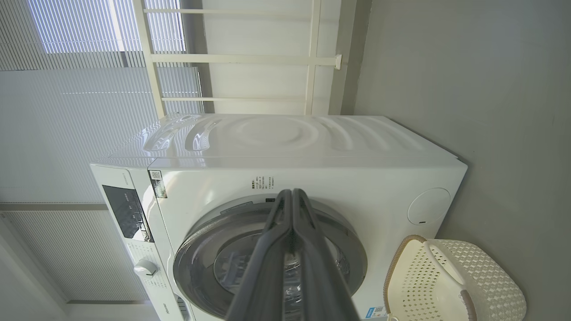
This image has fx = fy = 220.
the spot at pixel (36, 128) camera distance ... 112 cm
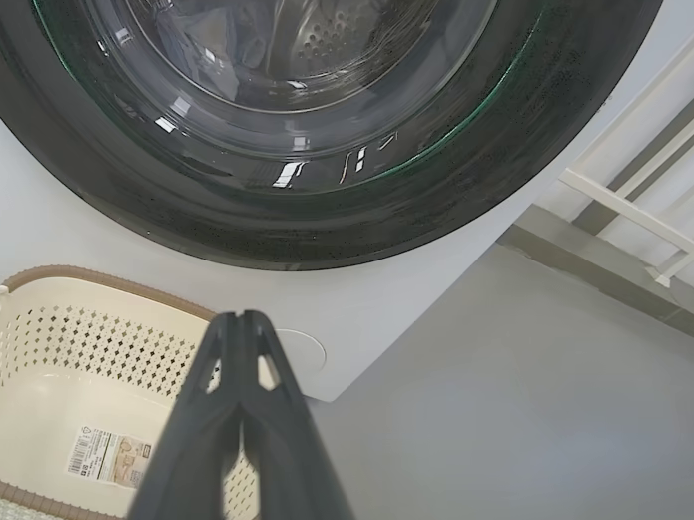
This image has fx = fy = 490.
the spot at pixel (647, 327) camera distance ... 142 cm
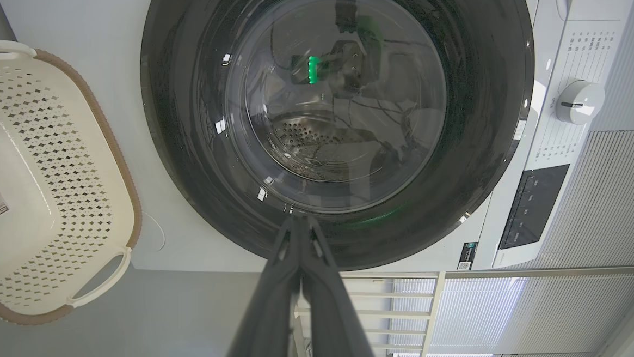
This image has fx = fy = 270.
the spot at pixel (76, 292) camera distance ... 30 cm
